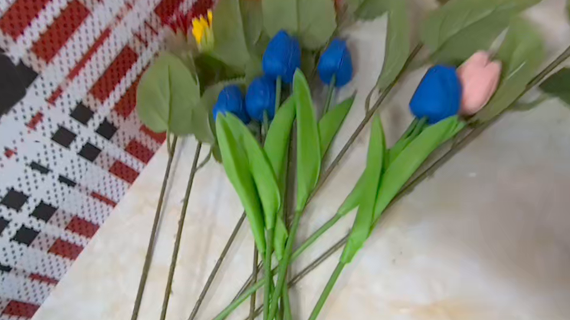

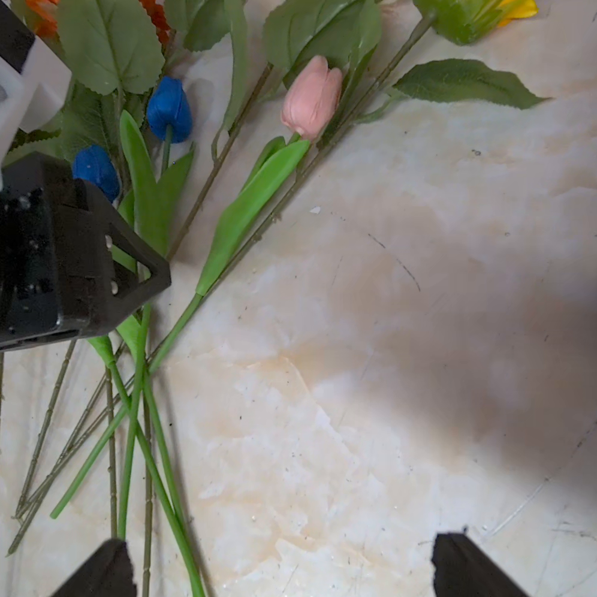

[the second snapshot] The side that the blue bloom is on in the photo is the left.
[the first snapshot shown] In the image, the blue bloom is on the right.
